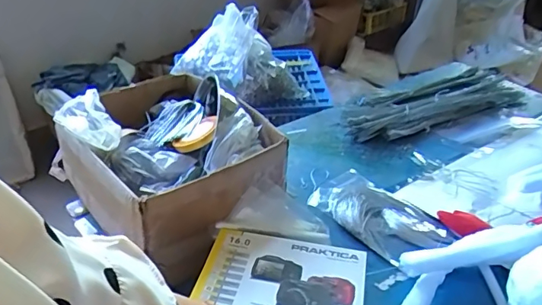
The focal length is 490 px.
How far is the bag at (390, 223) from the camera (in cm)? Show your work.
Opposite edges: (307, 201), (456, 240)
True size: about 29.2 cm
Apparent size = sqrt((456 - 307)^2 + (240 - 201)^2) = 154 px
Depth = focal length * true size / apparent size = 490 * 29.2 / 154 = 92.9 cm
